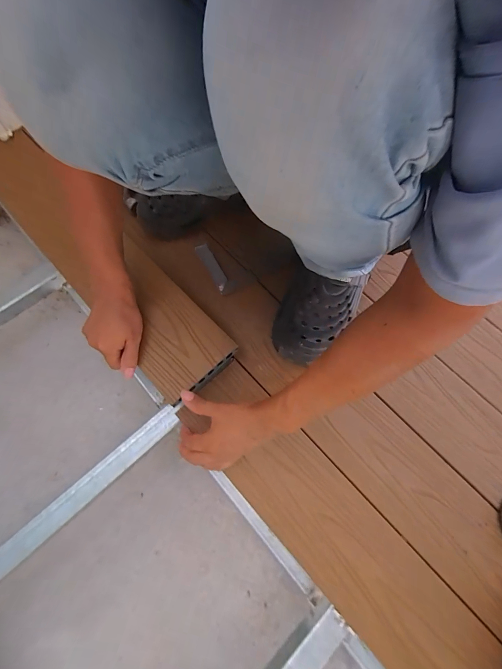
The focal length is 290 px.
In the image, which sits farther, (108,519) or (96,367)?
(96,367)

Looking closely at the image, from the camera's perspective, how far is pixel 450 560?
0.440 metres

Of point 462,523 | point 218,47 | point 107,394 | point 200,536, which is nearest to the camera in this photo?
point 218,47

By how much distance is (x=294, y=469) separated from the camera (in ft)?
1.550

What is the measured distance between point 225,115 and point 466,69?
0.120 metres

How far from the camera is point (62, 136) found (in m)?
0.212

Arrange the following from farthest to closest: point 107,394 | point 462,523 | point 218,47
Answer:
point 107,394 > point 462,523 > point 218,47

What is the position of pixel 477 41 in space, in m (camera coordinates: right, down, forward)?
(0.105, -0.136, 0.135)

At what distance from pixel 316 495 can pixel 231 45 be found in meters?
0.520

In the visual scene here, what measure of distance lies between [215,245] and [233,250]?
0.124 feet

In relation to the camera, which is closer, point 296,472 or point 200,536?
point 296,472

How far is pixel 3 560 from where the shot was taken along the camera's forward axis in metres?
0.430

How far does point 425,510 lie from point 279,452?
0.246 meters

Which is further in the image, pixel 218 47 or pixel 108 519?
pixel 108 519

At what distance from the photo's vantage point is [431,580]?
432mm

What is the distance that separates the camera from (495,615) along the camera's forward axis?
0.418 m

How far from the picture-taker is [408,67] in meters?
0.124

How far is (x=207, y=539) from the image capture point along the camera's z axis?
1.843 feet

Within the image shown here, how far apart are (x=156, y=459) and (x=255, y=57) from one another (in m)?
0.635

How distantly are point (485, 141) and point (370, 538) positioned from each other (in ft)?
1.673

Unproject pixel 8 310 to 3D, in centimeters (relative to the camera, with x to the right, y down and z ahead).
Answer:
(-47.9, -4.7, 57.4)

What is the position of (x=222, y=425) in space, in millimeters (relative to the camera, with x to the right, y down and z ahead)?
(-40, 130, 414)

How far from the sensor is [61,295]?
0.712 metres
